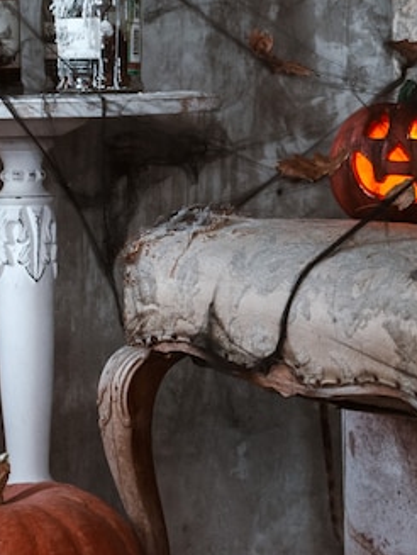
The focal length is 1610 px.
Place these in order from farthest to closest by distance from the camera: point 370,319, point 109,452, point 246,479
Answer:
point 246,479 → point 109,452 → point 370,319

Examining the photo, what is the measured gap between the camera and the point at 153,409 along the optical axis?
2.78 metres

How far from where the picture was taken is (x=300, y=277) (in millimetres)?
2215

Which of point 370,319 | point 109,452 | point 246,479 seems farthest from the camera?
point 246,479

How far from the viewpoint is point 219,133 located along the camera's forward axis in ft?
9.66

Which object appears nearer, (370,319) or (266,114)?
(370,319)

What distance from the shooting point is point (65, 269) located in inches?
119

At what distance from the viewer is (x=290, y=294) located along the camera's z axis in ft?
7.28

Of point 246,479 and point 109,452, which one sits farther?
point 246,479

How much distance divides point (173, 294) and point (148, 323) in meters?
0.08

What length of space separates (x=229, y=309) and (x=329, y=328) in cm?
17

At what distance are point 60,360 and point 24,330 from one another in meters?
0.39

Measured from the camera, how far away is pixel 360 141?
8.20ft

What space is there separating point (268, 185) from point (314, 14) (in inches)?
12.7

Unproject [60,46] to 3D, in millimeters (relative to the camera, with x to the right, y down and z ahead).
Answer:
(-236, -367, 2565)

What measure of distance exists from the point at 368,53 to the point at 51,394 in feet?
2.70

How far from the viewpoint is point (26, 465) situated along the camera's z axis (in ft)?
8.79

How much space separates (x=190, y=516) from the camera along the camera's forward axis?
300 centimetres

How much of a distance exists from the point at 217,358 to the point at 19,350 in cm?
44

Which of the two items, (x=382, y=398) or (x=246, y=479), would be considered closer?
(x=382, y=398)

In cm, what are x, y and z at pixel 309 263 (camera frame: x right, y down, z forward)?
(14, -2, 222)

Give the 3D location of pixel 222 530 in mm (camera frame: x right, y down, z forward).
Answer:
(27, 462, 2984)

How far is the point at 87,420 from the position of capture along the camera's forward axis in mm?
3033
